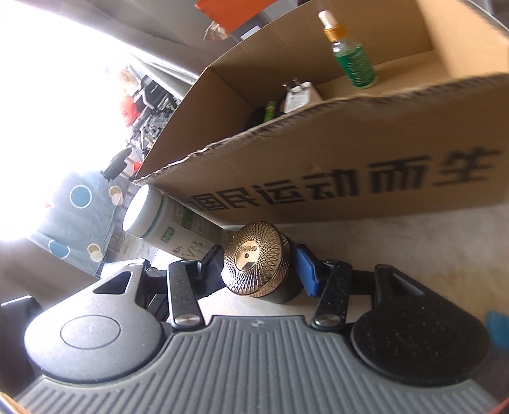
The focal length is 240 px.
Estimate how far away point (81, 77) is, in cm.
162.0
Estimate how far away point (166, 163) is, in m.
0.262
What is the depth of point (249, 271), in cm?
13.7
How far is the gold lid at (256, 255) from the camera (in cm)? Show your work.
Physical size ≈ 4.7 cm
Opposite edges: (251, 296), (262, 221)
Size in pixels = sqrt((262 - 251)^2 + (296 - 221)^2) = 76 px
Depth = focal length * physical size / size in pixels = 240 * 4.7 / 76 = 14.8 cm
